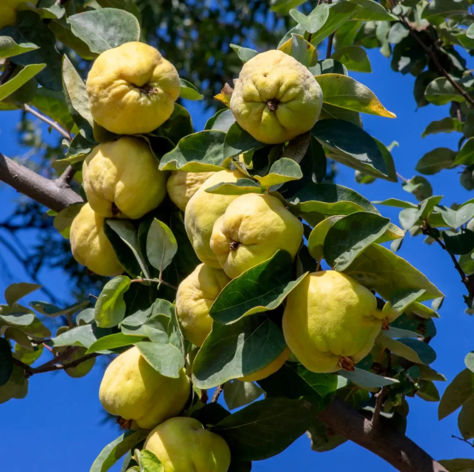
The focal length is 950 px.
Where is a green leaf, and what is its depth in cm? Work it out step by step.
Position in the image: (265, 427)
Endpoints: (225, 440), (313, 411)
Span in pixels = √((313 - 225)² + (440 - 411)²) = 93 px
True span ≈ 8.0 cm
Distance from the camera = focal length × true span / span in pixels = 950 × 8.0 / 93 = 81.7 cm
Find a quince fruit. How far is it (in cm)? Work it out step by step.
Position in the image: (331, 321)
Endpoints: (328, 372), (333, 270)
Span in pixels = √((333 - 328)² + (372 - 270)²) = 102 px
True span ≈ 7.9 cm
Distance from the camera = focal length × true span / span in pixels = 950 × 7.9 / 102 = 73.6 cm
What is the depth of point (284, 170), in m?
0.771
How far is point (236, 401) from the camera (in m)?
1.060
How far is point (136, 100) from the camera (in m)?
0.886
